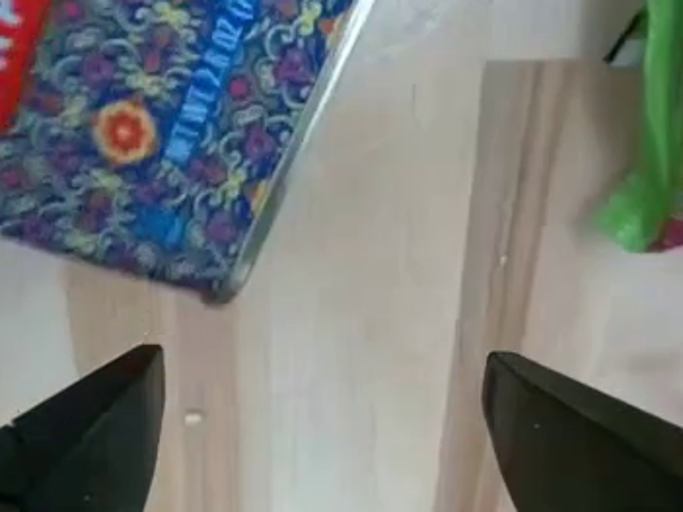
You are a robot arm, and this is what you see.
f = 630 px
how far away is the surface at (141, 509) from the camera in this shot
Tell me briefly.
Answer: 90 mm or so.
in the picture how much farther away the surface at (370, 230) is than the surface at (541, 413)
Tell me briefly.
Answer: About 52 mm.
Camera distance of the surface at (308, 14)? Tell me briefly.
Answer: Roughly 78 mm.
What distance separates the surface at (514, 43) from the surface at (141, 509)? Tell me briefly.
Answer: About 116 mm.
What distance is the surface at (65, 339) from the camera at? Tell me briefly.
Answer: I'd estimate 129 mm.
What distance separates the surface at (308, 14) from the surface at (370, 230)? Tell me briefly.
Answer: It comes to 70 mm.
